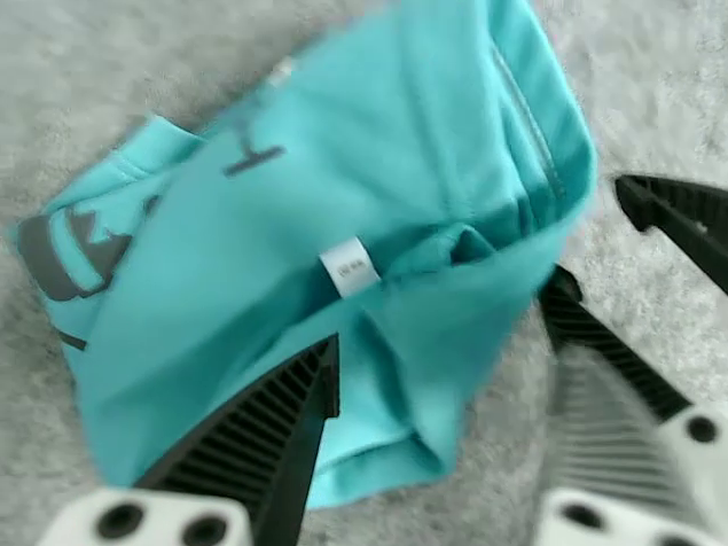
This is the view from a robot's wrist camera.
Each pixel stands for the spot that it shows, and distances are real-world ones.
Find the distance between point (298, 109) and point (725, 330). -> Around 17.7 cm
Point (298, 109) and point (282, 278): which one is nearer to the camera? -> Point (298, 109)
Estimate the camera's range to point (725, 330). -> Around 19.7 cm
Camera-to-point (106, 147) range? -> Around 19.5 cm
Tell me how far into the scene point (655, 32) sits, measured from the camera. -> Around 18.4 cm
At what distance from the camera does point (574, 394) appear? -> Around 11.3 cm
How far from the camera would you say point (143, 181) is? -> Around 17.3 cm
